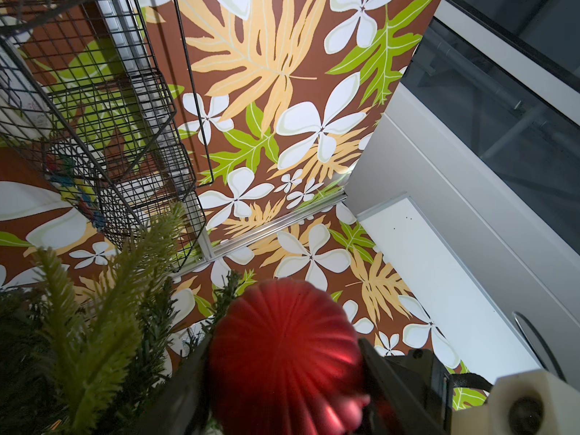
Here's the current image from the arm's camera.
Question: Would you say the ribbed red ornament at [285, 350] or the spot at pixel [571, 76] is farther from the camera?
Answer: the spot at pixel [571, 76]

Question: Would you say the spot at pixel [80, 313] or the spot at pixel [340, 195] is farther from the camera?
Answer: the spot at pixel [340, 195]

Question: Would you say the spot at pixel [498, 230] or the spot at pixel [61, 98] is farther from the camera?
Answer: the spot at pixel [498, 230]

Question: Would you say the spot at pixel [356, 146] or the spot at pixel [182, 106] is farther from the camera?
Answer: the spot at pixel [356, 146]

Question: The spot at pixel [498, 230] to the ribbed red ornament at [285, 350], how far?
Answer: 206.8 centimeters

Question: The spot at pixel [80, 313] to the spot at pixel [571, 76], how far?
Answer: 183.1 centimeters

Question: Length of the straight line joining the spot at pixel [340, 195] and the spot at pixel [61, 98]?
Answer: 83.8 centimeters

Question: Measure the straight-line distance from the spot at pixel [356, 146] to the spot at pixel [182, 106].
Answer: 53.0 centimeters

